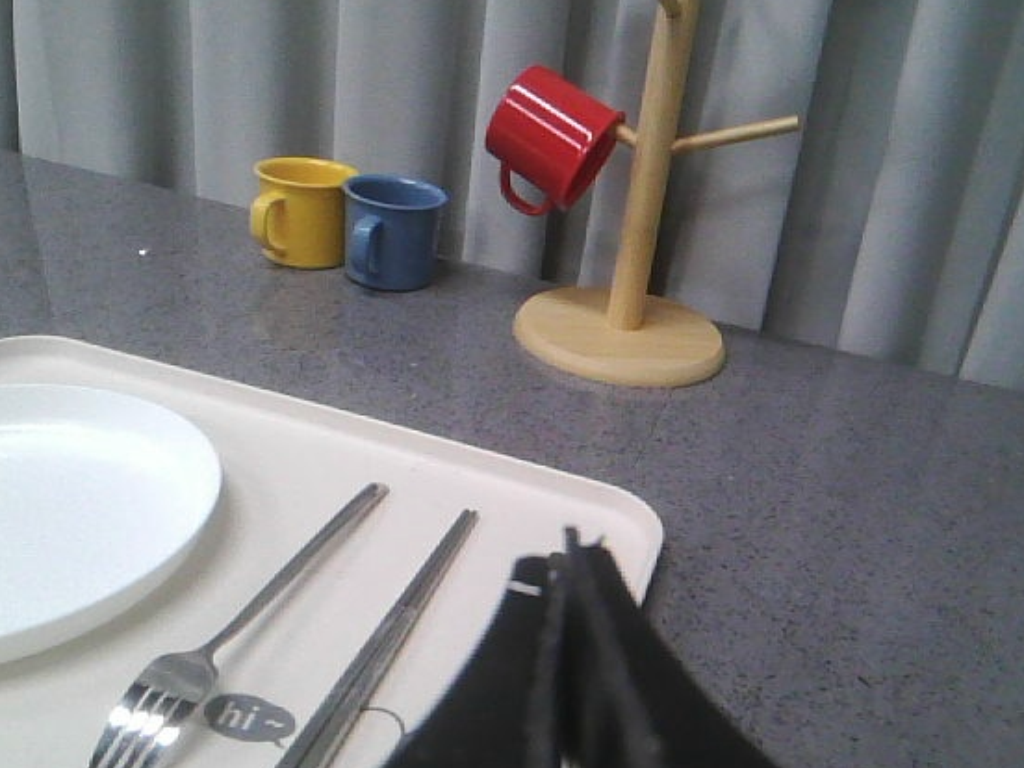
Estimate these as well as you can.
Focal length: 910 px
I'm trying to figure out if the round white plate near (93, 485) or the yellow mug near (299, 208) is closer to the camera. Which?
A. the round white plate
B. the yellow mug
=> A
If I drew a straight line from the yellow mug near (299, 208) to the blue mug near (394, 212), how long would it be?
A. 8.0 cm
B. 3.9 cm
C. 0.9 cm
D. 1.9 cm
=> A
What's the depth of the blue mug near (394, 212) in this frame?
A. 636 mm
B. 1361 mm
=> A
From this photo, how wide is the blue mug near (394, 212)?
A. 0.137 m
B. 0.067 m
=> B
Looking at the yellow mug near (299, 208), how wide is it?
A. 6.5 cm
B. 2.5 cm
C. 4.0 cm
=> A
